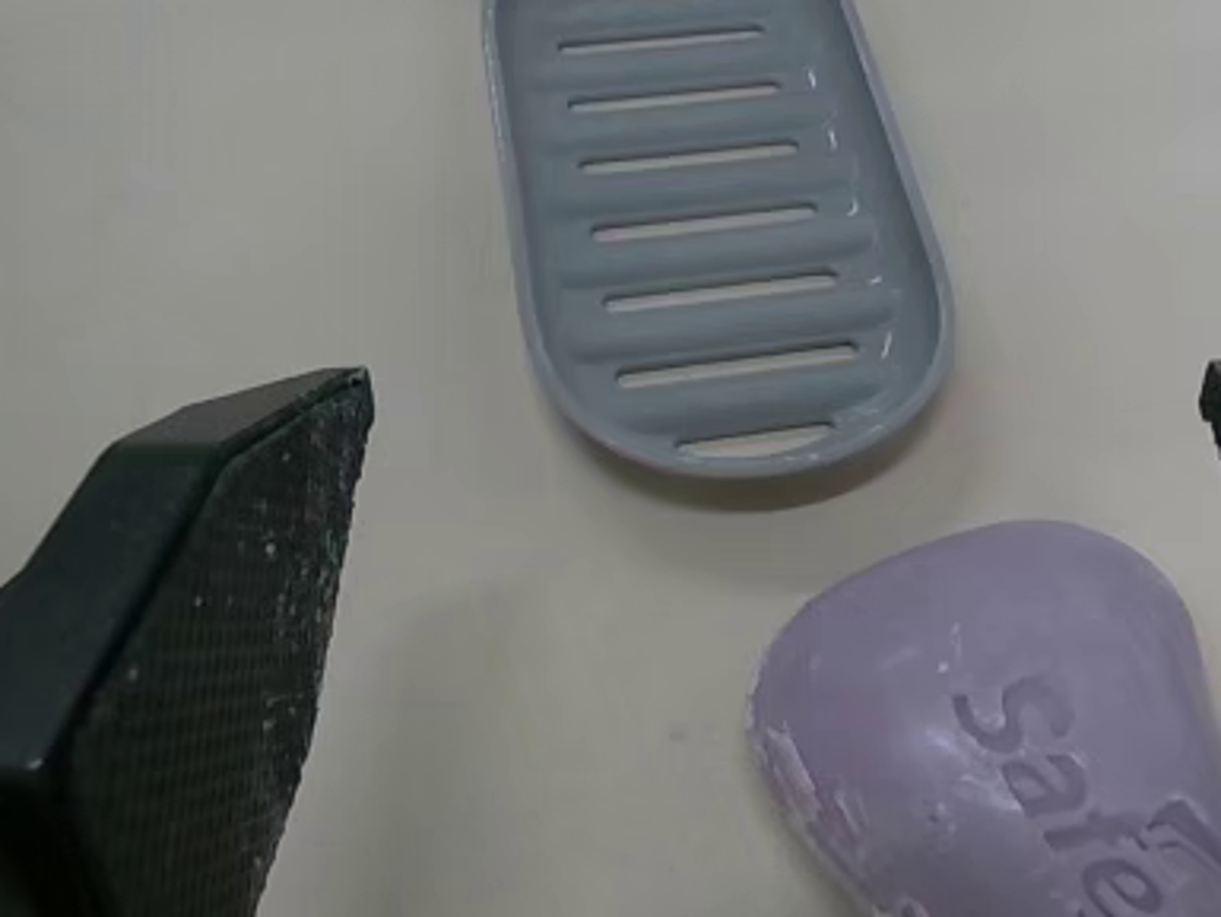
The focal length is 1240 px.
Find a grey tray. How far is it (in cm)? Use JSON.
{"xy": [727, 268], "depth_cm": 15.2}
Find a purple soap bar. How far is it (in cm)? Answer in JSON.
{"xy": [981, 718], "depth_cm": 10.5}
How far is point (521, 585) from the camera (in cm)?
13.0
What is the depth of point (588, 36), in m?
0.173
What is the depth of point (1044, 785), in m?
0.102
